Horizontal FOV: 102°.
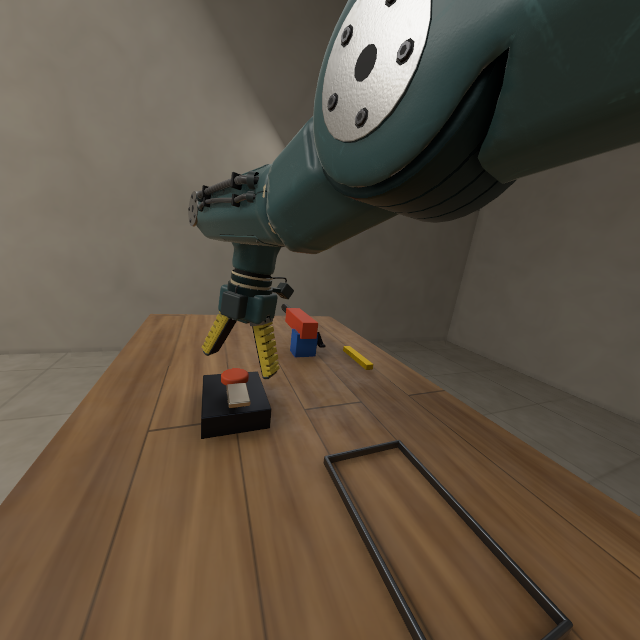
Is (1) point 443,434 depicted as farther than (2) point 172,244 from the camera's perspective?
No

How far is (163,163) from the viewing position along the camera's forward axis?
6.473 ft

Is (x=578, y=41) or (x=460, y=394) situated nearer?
(x=578, y=41)

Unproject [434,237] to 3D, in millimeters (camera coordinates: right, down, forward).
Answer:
(1394, -1004, 3143)

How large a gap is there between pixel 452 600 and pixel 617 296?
311.8cm

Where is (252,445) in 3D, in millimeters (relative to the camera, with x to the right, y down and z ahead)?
(-97, 180, 370)

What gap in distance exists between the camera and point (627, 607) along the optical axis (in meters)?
0.235

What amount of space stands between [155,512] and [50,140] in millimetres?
2586

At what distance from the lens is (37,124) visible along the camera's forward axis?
1.677 m

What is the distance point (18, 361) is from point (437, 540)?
2.802m

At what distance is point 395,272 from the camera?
3069mm

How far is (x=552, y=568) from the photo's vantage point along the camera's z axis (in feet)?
0.850

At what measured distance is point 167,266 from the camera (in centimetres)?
217.2

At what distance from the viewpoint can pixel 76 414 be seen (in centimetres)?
38.8

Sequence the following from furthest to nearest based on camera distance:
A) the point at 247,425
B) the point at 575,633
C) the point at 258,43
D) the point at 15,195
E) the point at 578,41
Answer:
1. the point at 258,43
2. the point at 15,195
3. the point at 247,425
4. the point at 575,633
5. the point at 578,41

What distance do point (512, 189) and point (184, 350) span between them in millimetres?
3752

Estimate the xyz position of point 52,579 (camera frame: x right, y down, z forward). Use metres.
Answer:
(-0.215, 0.208, 0.207)

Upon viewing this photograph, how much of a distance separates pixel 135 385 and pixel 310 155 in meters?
0.520

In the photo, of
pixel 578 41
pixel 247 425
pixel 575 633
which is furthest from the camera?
pixel 247 425

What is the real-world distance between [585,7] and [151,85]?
268.5 cm

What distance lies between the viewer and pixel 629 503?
50.41 inches

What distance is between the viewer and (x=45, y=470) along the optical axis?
0.296 meters
